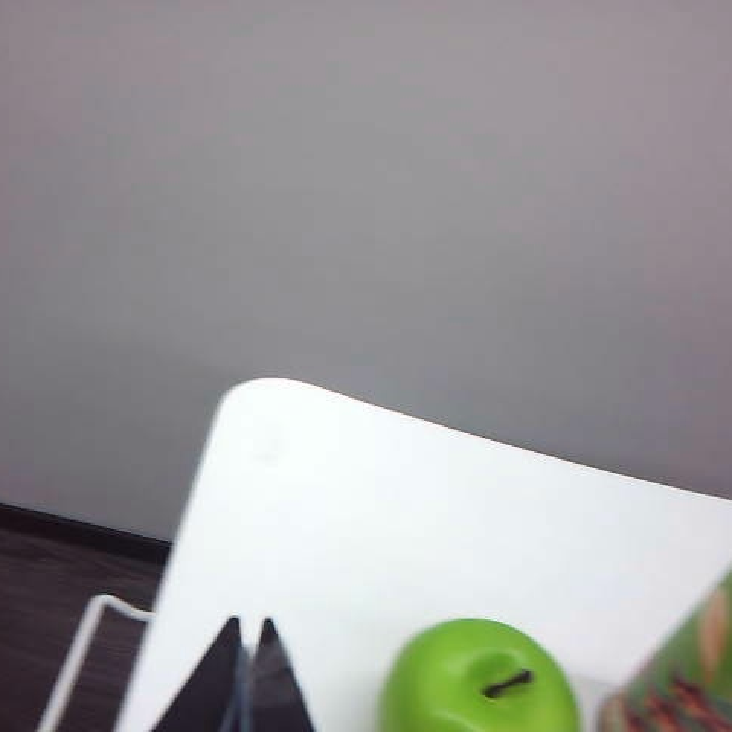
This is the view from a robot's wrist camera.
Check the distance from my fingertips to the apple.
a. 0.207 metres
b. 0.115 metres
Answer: a. 0.207 metres
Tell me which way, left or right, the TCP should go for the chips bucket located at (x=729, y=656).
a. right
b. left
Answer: a. right
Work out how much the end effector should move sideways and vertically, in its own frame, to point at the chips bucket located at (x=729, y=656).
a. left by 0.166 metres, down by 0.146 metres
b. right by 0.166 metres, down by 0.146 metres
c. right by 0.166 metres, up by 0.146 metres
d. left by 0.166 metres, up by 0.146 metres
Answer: b. right by 0.166 metres, down by 0.146 metres
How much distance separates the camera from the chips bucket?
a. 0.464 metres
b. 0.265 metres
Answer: b. 0.265 metres
